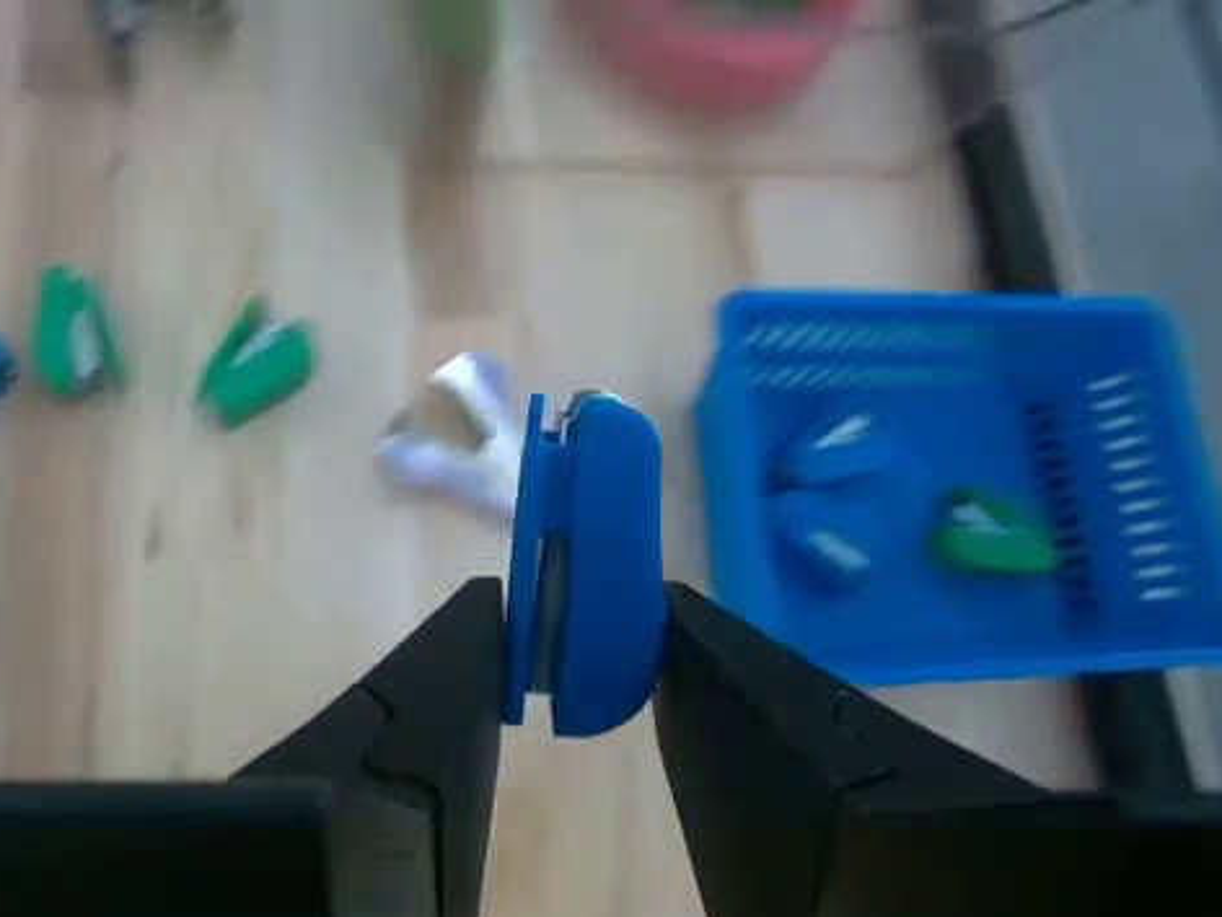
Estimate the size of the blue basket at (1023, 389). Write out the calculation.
Physical span ≈ 15.0 cm
Opposite edges: (705, 486), (1212, 486)
Span in pixels = 1212 − 705 = 507 px
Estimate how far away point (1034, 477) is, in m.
0.301
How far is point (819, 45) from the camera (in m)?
0.314
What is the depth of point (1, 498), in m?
0.253
